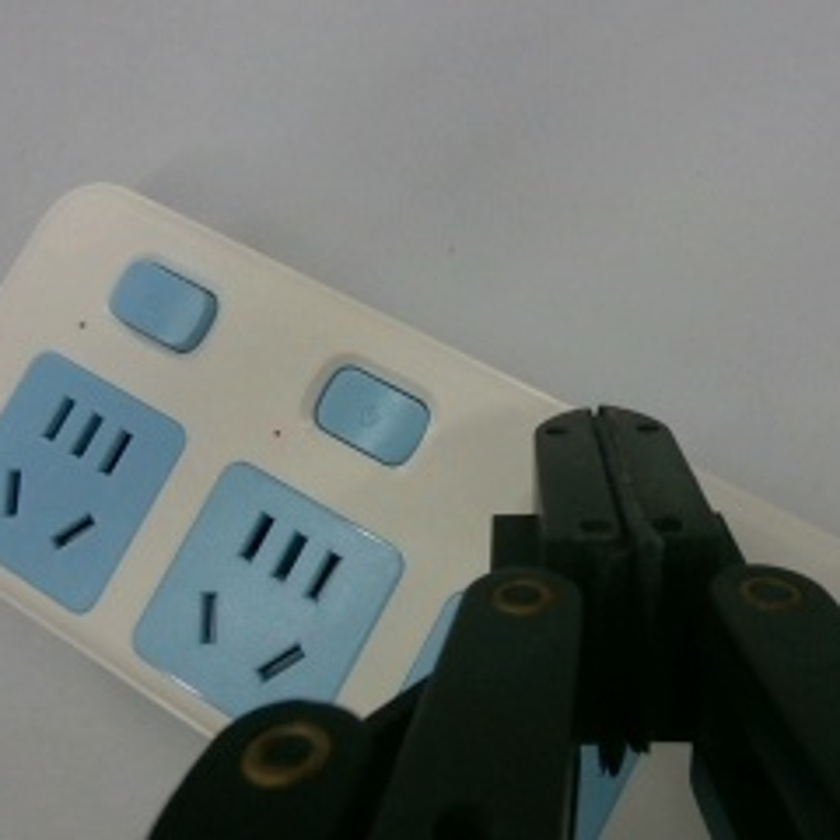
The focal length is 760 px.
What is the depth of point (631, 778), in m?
0.097
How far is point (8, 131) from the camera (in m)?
0.177
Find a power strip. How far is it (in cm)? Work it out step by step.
Position in the image: (211, 463)
Opposite edges: (103, 662), (330, 292)
Apparent size = √((330 - 103)² + (662 - 292)²) = 434 px
Actual size ≈ 6.9 cm
Depth = focal length × actual size / apparent size = 760 × 6.9 / 434 = 12.1 cm
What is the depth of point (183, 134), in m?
0.170
